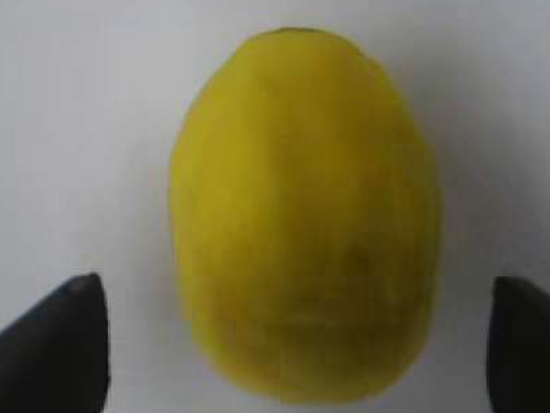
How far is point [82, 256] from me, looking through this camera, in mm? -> 150 mm.
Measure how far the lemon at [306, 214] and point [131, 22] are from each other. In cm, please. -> 6.6 cm.
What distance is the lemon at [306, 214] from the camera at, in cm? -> 10.3 cm.
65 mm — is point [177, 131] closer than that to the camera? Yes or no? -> No.
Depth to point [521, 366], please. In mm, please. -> 105 mm.
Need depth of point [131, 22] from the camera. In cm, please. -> 14.2 cm.
